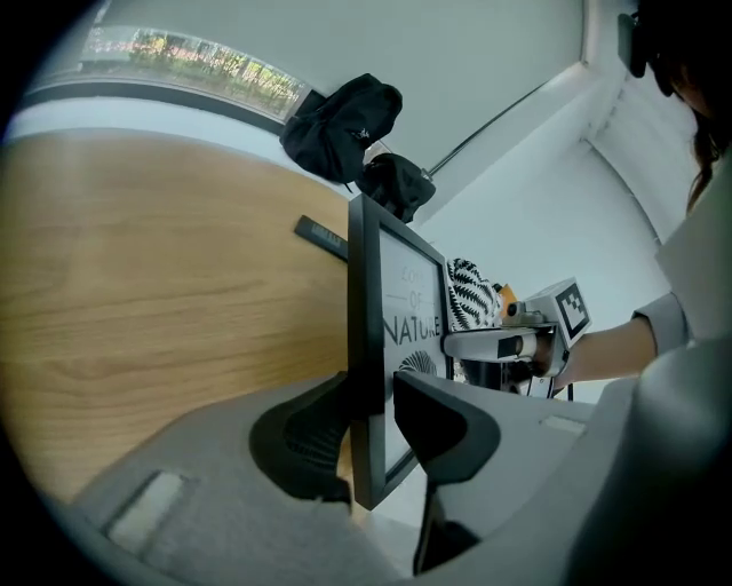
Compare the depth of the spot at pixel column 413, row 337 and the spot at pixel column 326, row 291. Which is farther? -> That's the spot at pixel column 326, row 291.
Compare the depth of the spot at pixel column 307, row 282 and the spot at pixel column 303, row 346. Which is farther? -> That's the spot at pixel column 307, row 282.
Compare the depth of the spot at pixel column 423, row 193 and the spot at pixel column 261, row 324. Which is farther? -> That's the spot at pixel column 423, row 193.
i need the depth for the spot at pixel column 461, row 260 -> About 840 millimetres.
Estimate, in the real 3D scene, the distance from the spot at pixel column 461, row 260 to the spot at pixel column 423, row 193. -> Roughly 395 millimetres.
